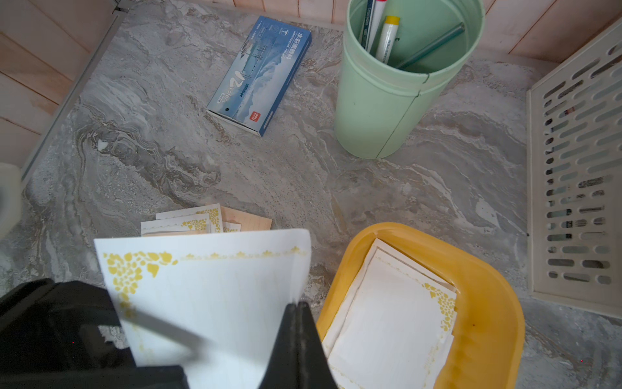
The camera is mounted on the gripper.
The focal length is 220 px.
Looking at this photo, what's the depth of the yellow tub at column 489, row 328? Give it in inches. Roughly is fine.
around 9 inches
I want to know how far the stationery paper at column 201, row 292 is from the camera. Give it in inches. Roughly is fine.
around 4 inches
